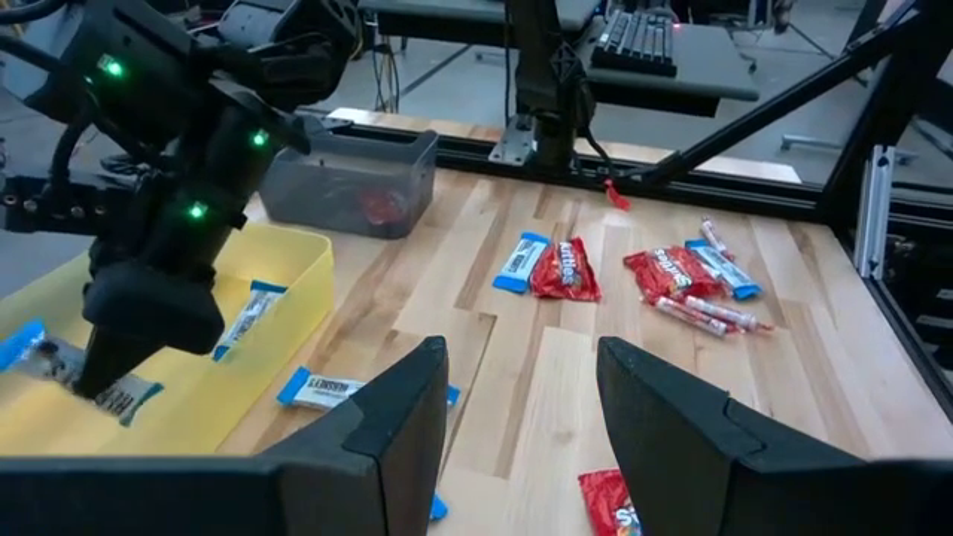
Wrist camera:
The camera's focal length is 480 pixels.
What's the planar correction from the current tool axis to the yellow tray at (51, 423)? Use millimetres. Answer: 315 millimetres left; 161 millimetres down.
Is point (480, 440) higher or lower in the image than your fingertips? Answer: Lower.
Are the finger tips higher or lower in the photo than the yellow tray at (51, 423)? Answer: Higher.
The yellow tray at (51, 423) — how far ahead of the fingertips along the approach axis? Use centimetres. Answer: 18.4 centimetres.
